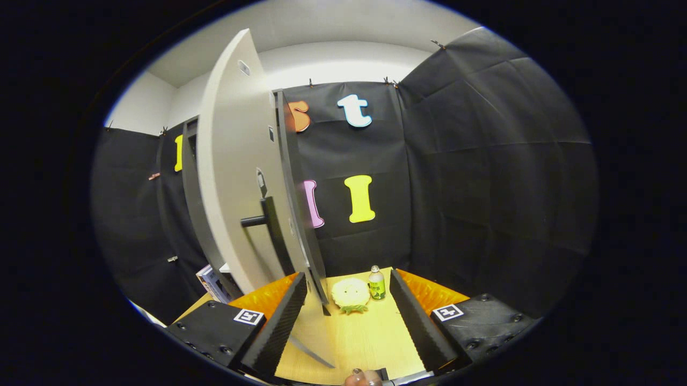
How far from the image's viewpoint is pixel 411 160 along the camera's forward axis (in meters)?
0.92

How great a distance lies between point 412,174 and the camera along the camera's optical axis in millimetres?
941

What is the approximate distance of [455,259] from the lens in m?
0.69

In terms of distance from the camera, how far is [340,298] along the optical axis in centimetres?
56.1

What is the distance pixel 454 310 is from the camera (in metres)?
0.06

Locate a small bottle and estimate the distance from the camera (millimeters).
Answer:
(377, 284), 564 millimeters

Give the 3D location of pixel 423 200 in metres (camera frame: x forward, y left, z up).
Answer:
(0.888, -0.411, -0.005)

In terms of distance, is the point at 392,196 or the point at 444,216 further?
the point at 392,196

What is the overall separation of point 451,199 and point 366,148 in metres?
0.55

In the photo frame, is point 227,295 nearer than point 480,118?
No

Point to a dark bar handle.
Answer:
[262,220]

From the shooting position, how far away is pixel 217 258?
1.498 ft

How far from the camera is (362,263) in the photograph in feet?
3.37

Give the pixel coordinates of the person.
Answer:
[358, 377]

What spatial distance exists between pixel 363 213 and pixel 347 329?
2.277ft

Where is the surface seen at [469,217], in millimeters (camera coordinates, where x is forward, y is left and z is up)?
(612, -514, -87)

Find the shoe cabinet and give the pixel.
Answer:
[190, 182]

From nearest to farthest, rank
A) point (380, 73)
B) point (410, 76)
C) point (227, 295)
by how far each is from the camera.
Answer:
1. point (227, 295)
2. point (410, 76)
3. point (380, 73)

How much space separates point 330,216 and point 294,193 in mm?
551

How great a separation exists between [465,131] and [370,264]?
98.4cm

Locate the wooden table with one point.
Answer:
(365, 343)

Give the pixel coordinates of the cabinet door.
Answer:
(241,177)

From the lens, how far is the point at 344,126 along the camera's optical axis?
91.3 centimetres
